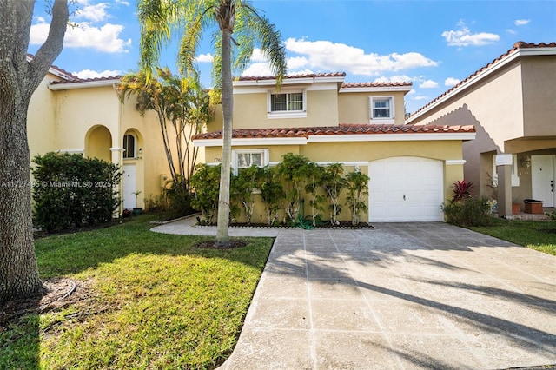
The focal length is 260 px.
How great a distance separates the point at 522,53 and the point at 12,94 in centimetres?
1579

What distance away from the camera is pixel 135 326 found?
10.8 feet

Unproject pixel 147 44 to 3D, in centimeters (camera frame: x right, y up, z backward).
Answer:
(-356, 382, -714)

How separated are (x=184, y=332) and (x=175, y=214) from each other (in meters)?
11.3

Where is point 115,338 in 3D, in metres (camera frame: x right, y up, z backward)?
(-1.88, -1.78, -3.04)

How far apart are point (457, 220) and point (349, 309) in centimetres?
892

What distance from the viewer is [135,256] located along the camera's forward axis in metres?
6.30

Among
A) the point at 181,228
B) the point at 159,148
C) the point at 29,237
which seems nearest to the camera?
the point at 29,237

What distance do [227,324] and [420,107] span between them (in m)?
20.6

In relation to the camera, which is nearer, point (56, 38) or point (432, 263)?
point (56, 38)

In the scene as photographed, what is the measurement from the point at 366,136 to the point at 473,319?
8191 mm

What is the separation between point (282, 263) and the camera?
5852mm

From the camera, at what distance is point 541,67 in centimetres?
1076

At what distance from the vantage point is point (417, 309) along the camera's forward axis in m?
3.78

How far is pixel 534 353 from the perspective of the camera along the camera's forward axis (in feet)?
9.25

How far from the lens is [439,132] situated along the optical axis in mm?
10664

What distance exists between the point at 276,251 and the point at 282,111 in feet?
30.5

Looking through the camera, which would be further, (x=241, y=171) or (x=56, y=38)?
(x=241, y=171)

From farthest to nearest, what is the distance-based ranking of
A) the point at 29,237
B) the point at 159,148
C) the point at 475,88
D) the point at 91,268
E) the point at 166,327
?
the point at 159,148 > the point at 475,88 > the point at 91,268 > the point at 29,237 > the point at 166,327

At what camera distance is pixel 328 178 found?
1007 centimetres

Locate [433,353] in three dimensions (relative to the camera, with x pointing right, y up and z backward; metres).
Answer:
(1.70, -1.83, -2.85)

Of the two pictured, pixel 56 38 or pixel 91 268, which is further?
pixel 91 268

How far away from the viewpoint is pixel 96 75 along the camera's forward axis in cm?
1386
